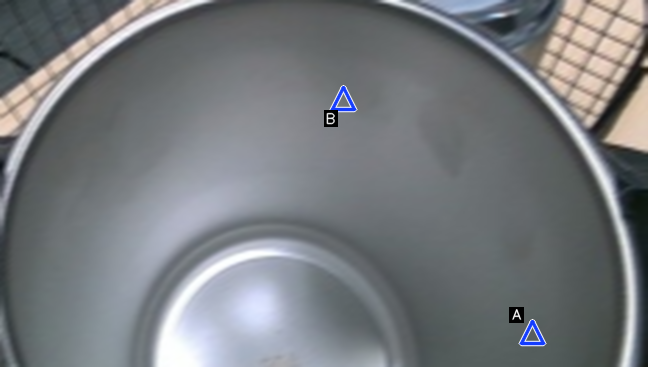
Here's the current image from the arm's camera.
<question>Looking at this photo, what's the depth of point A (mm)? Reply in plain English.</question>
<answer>The camera is 96 mm from point A.</answer>
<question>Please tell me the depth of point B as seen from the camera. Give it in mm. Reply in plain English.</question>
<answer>The camera is 106 mm from point B.</answer>
